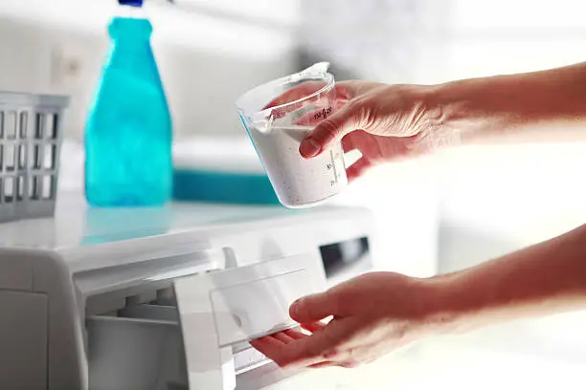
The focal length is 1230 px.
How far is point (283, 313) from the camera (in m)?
0.96
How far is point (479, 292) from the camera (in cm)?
90.6
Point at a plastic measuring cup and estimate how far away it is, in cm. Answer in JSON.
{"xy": [290, 131], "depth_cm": 97.2}
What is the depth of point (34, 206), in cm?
113.7
